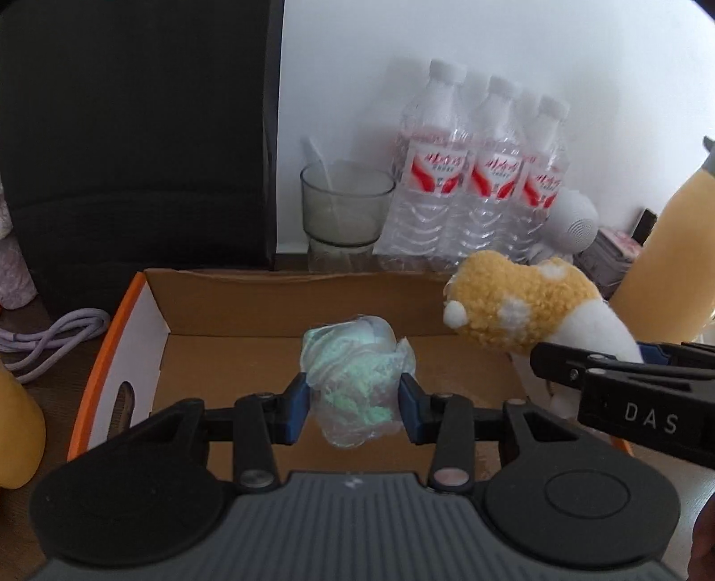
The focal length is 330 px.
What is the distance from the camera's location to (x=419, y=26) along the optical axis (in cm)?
22.4

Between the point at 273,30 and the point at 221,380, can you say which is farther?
the point at 221,380

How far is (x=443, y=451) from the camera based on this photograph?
0.069 m

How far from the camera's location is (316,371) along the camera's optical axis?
13.9 cm

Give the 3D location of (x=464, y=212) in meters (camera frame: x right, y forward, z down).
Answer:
(0.111, 0.317, -0.088)

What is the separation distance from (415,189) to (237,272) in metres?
0.173

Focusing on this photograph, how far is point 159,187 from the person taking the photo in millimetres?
194

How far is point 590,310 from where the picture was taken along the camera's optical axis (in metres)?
0.151

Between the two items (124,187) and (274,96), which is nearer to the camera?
(124,187)

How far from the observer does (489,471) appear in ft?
0.685

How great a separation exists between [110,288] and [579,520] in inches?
13.05

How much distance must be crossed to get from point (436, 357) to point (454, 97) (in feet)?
0.768

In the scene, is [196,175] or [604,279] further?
[604,279]

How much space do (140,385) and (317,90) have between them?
0.943ft

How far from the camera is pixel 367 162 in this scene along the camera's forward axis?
1.054 ft

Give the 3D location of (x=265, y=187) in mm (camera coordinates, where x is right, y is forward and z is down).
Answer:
(-59, 208, -74)

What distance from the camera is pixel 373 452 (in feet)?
0.714
